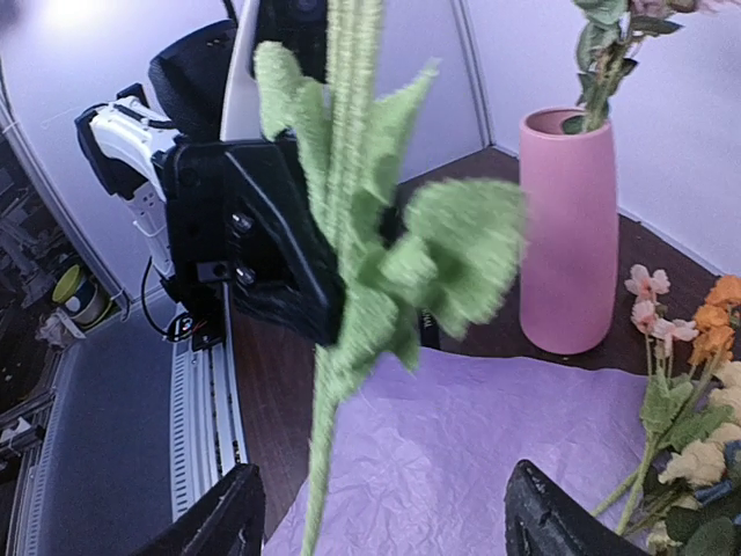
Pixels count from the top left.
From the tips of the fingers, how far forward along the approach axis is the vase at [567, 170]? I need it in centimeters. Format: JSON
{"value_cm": 24.5}
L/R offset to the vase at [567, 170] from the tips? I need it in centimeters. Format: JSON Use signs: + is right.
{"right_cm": 15.9}
